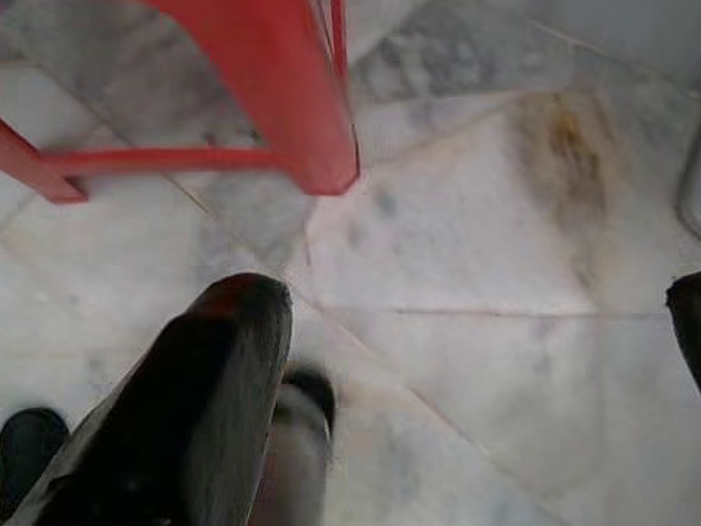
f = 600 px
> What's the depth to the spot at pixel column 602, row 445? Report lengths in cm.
65.9 centimetres
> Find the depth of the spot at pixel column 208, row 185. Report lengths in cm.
66.0 centimetres
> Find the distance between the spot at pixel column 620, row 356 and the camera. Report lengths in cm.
65.9 centimetres
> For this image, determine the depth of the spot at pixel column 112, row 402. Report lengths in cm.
6.8 centimetres
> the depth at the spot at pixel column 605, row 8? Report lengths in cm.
66.4 centimetres
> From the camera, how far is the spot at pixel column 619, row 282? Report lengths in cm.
66.0 centimetres
